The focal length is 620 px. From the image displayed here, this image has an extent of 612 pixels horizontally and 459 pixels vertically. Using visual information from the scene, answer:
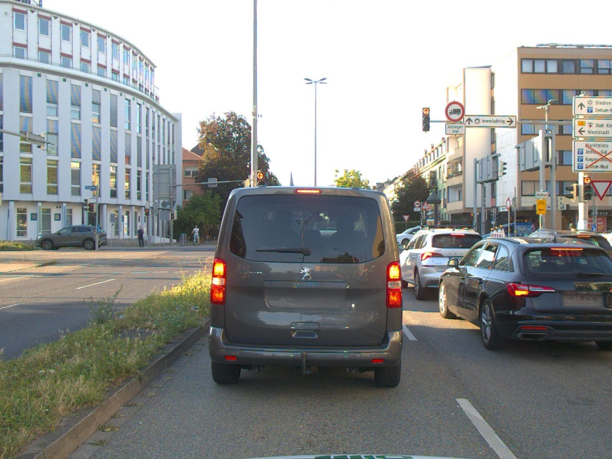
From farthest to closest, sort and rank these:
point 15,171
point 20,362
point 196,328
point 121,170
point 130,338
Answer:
point 121,170 > point 15,171 > point 196,328 > point 130,338 > point 20,362

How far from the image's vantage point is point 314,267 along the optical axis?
5510 millimetres

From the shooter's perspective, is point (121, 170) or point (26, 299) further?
point (121, 170)

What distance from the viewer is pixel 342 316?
18.0 feet

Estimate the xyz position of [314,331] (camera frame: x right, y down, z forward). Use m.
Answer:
(0.08, 0.87, 5.58)

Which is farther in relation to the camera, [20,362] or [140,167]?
[140,167]

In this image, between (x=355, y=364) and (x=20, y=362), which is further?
(x=20, y=362)

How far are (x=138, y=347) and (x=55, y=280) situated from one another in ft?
43.9

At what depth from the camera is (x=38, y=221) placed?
198 ft

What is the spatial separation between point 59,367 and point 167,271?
16.2 m

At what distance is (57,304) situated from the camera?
1303 centimetres

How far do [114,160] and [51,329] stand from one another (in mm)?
59592

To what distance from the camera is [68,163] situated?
61191 mm

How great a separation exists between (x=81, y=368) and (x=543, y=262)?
5233 millimetres

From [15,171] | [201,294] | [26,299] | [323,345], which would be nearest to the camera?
[323,345]

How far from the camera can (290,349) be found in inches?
216

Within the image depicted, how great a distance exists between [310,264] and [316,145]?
5128cm

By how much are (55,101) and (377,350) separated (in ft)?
202

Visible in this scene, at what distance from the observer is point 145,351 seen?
6722mm

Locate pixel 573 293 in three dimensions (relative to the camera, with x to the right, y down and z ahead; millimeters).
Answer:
(3151, 722, 7172)

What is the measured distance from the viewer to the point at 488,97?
2616 inches

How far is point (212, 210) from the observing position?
80.3 meters

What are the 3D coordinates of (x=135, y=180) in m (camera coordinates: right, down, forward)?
(-18.96, -5.26, 69.82)
